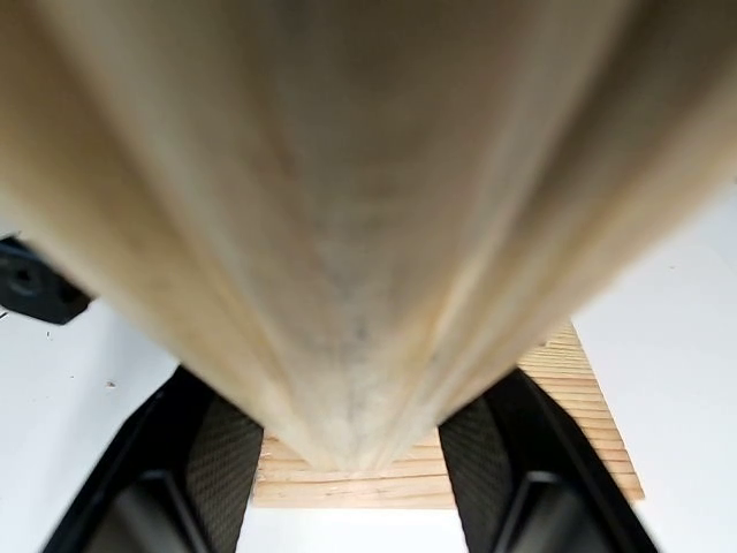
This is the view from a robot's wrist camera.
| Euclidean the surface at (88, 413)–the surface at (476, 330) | 22 centimetres |
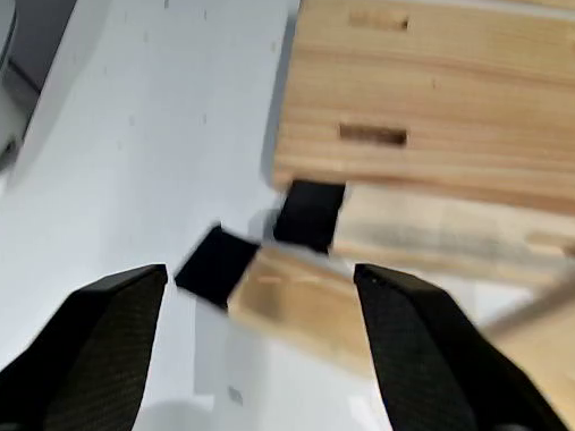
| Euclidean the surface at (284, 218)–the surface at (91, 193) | 11 centimetres |
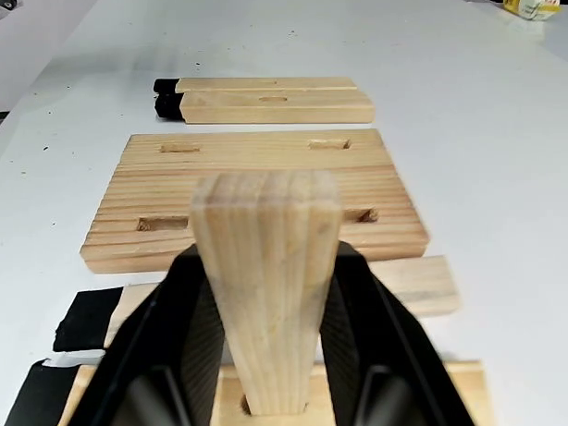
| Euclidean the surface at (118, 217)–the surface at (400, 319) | 20 centimetres |
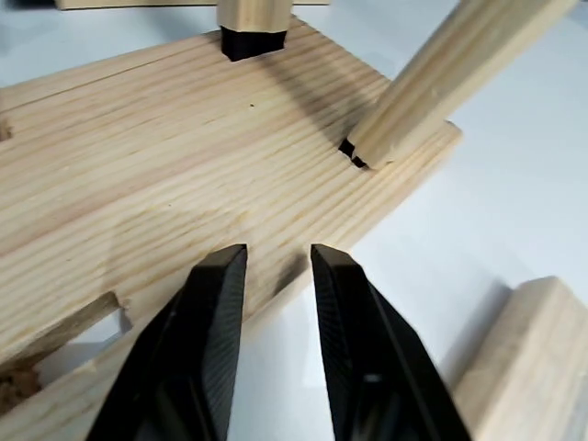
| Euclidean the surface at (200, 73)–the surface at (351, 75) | 9 centimetres |
